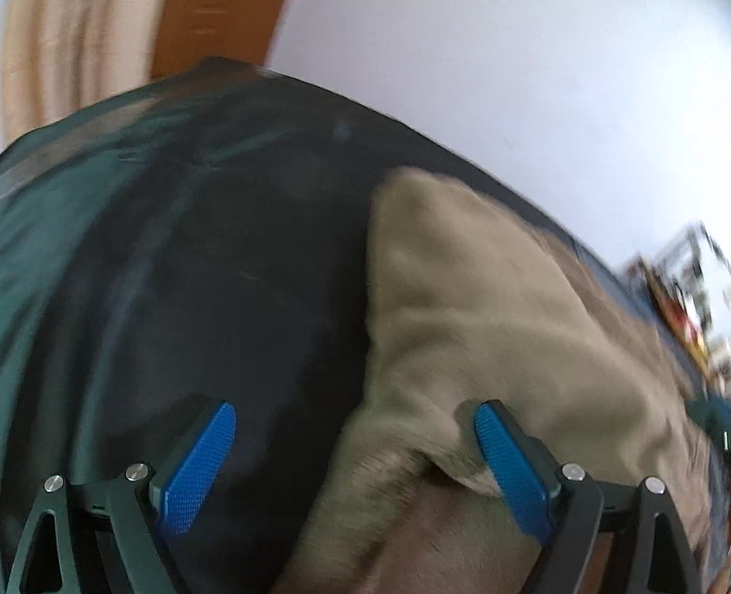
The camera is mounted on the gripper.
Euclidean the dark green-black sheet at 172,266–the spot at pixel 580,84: 158.5 cm.
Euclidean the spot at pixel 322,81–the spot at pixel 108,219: 163.8 cm.
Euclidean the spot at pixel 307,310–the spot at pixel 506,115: 148.8 cm.
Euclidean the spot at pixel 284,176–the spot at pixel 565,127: 145.9 cm.
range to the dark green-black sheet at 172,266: 15.5 cm.
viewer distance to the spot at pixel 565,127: 114.7 cm.
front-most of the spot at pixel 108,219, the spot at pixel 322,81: The spot at pixel 108,219.
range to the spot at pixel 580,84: 99.3 cm.
